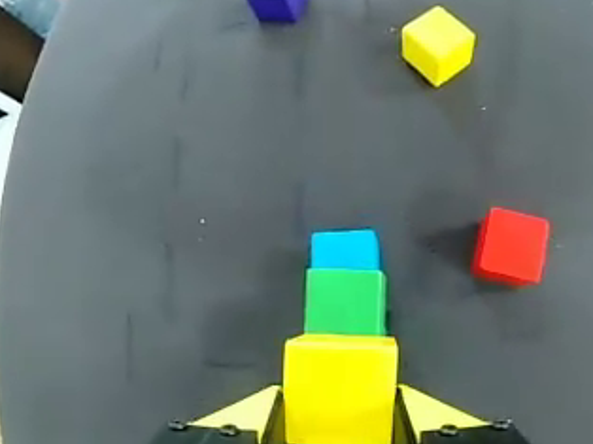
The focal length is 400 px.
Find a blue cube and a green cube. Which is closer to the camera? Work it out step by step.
Blue cube: pixel (342, 250), depth ≈ 18.7 cm
Green cube: pixel (346, 299), depth ≈ 15.3 cm
Compare the depths: 15.3 < 18.7
Answer: green cube
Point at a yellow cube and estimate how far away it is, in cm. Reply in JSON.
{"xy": [338, 378], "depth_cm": 10.4}
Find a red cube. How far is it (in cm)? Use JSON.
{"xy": [510, 256], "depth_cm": 17.3}
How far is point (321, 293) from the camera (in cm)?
15.5
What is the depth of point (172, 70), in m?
0.261
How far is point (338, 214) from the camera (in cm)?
22.1
